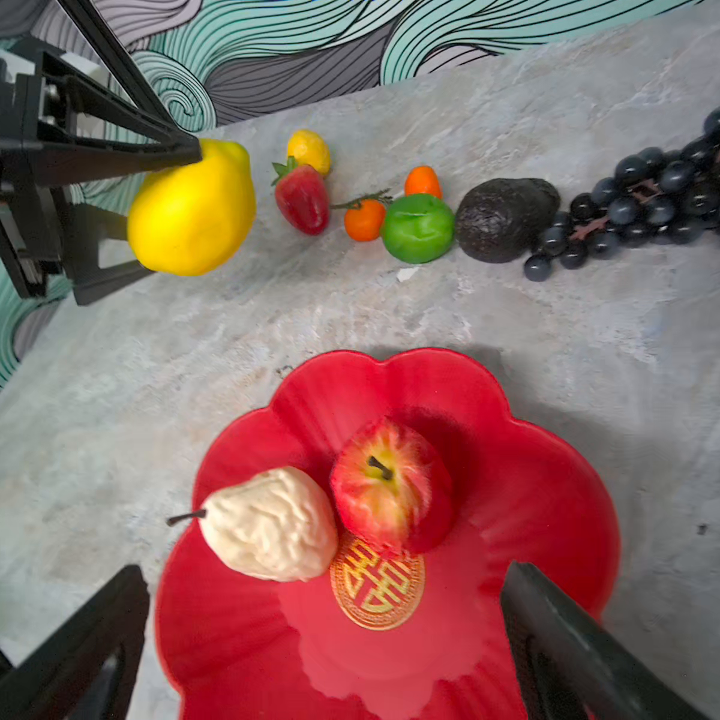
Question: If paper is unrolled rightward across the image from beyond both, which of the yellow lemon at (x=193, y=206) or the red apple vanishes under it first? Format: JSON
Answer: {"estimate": "the yellow lemon"}

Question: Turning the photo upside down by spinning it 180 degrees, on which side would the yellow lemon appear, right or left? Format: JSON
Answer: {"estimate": "right"}

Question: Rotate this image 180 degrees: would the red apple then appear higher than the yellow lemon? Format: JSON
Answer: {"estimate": "yes"}

